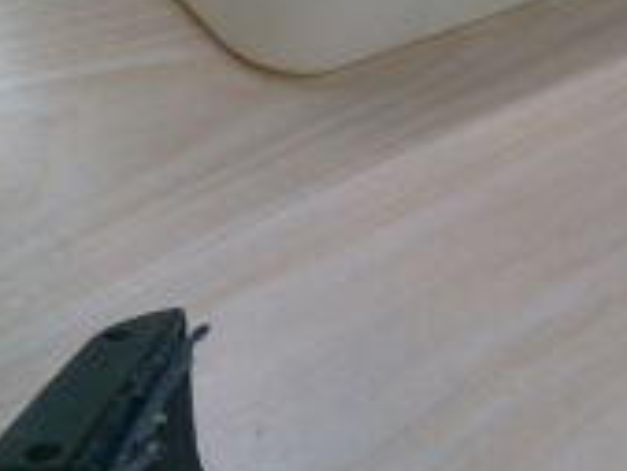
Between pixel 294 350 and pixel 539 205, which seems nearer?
pixel 294 350

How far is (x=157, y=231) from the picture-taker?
18.6cm

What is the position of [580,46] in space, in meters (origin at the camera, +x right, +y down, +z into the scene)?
(0.092, -0.065, 0.279)

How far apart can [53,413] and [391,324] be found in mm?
117

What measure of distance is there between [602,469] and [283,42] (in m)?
0.131

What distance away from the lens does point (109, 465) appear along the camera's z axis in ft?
0.238

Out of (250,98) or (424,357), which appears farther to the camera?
(250,98)

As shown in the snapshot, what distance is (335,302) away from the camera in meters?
0.185

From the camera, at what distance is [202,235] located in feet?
0.617

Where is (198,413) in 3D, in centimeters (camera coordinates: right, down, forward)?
(-2.3, 3.6, 16.0)

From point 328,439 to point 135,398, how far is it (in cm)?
8.8

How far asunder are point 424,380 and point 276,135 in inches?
3.03

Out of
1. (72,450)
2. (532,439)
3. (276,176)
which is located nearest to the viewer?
(72,450)

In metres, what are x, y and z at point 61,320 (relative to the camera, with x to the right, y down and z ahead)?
(-0.051, 0.018, 0.166)

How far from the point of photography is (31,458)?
2.71 inches

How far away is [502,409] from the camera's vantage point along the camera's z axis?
0.581 ft

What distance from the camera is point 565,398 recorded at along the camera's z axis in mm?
183

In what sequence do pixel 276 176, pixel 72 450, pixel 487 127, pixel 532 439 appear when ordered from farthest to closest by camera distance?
1. pixel 487 127
2. pixel 276 176
3. pixel 532 439
4. pixel 72 450

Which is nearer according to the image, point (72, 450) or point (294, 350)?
point (72, 450)

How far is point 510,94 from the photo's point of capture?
9.89 inches

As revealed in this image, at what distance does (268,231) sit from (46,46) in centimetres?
7.7

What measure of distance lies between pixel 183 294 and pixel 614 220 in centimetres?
12.5

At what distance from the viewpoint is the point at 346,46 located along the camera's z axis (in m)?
0.222
